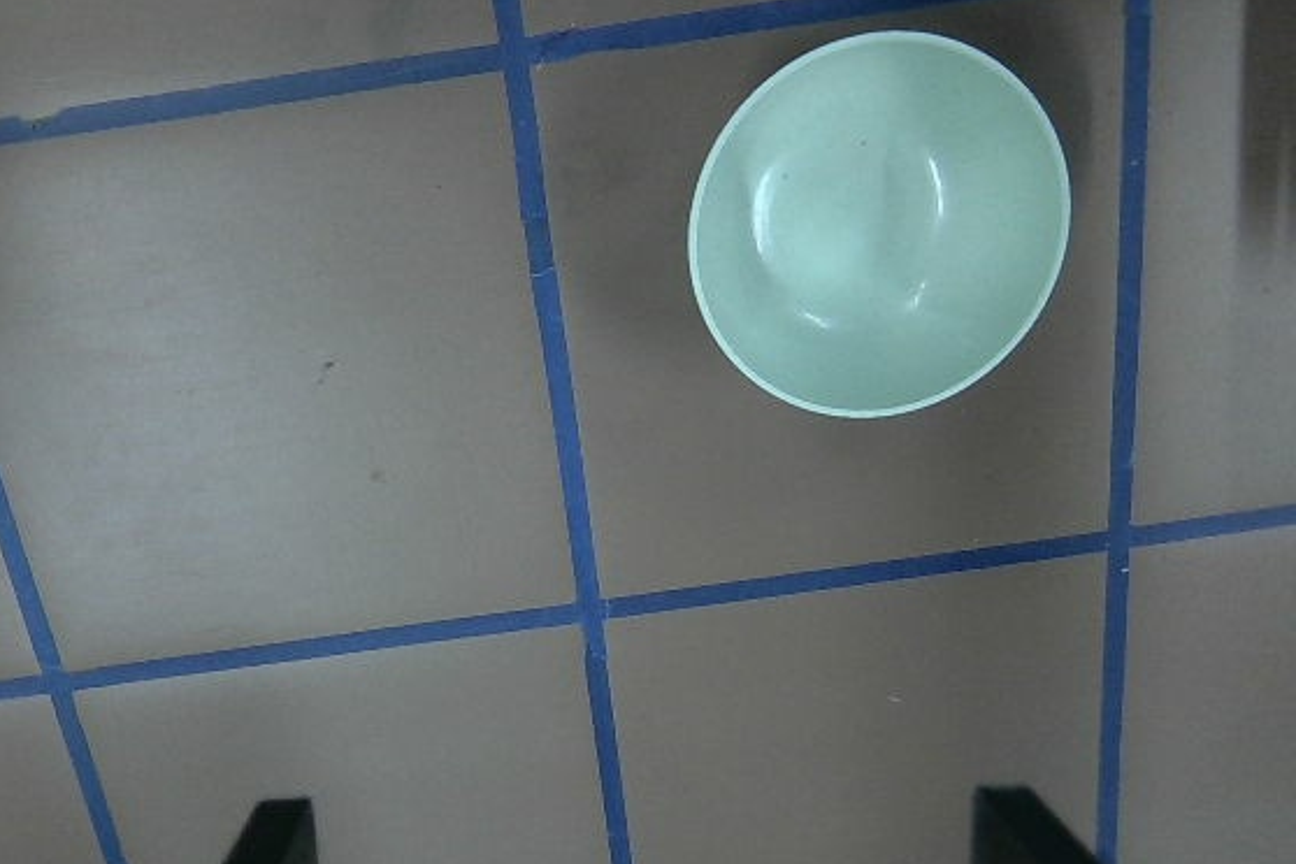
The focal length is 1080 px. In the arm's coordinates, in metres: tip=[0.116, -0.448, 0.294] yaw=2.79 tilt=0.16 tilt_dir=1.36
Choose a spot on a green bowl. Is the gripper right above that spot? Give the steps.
Green bowl: at (881, 224)
Going straight down, the gripper lands at: (574, 384)
Offset right in the image ≈ 0.123 m
Offset up in the image ≈ 0.063 m
Image right, in the arm's axes = (cos(yaw), sin(yaw)) = (cos(2.79), sin(2.79)) = (-0.939, 0.344)
Image up, in the arm's axes = (-sin(yaw), cos(yaw)) = (-0.344, -0.939)
Move = offset right · image right + offset up · image up = 0.123 · (-0.939, 0.344) + 0.063 · (-0.344, -0.939) = (-0.137, -0.017) m
Goal = tip + move = (0.116, -0.448) + (-0.137, -0.017) = (-0.021, -0.465) m
Distance to move = √((-0.137)² + (-0.017)²) = 0.138 m
Lined up (within 0.02 m)? 0.138 ≥ 0.02, so no
